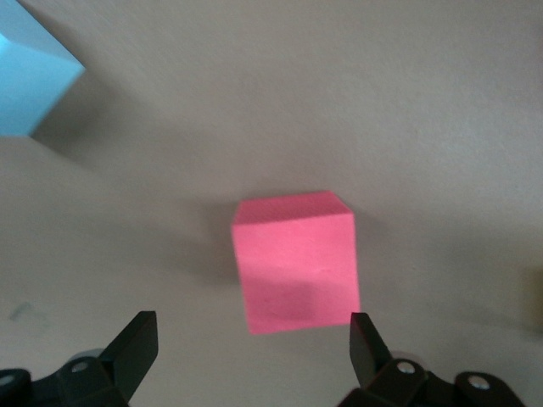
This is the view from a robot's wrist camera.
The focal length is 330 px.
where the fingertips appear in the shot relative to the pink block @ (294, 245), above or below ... below
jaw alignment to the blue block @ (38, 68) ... left by 11 centimeters, then up by 13 centimeters
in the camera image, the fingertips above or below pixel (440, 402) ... above
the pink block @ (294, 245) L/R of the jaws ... right
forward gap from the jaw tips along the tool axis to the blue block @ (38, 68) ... 1 centimeter
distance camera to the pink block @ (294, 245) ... 16 centimeters
